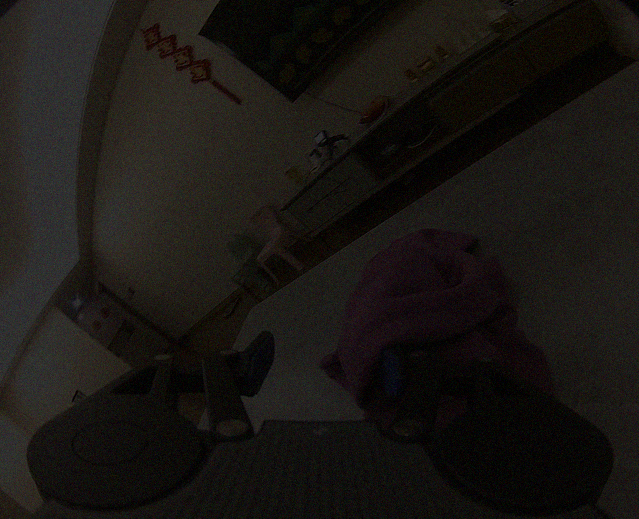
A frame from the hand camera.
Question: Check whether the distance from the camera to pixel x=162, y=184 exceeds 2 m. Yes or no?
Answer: Yes.

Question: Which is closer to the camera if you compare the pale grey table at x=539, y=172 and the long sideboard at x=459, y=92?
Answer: The pale grey table.

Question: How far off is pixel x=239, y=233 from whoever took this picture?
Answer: Roughly 2.62 m.

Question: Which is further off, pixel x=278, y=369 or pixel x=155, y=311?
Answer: Pixel x=155, y=311.

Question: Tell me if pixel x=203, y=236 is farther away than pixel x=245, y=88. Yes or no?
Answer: Yes.

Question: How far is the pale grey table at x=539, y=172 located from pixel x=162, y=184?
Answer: Roughly 2.83 m.

